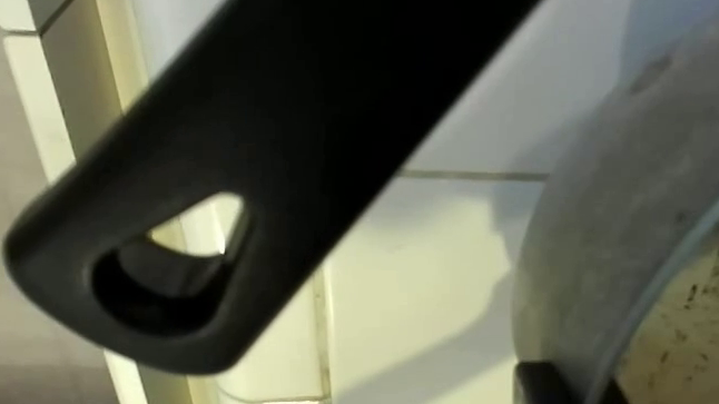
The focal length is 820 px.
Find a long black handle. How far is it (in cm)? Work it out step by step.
Location: (289, 111)
Edge pixels: (216, 14), (395, 168)
Apparent span = √((395 - 216)² + (168 - 14)²) = 236 px
True span ≈ 2.5 cm
Distance from the camera = focal length × true span / apparent span = 820 × 2.5 / 236 = 8.7 cm
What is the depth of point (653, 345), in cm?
22.6
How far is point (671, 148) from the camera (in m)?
0.14
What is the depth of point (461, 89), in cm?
8.8
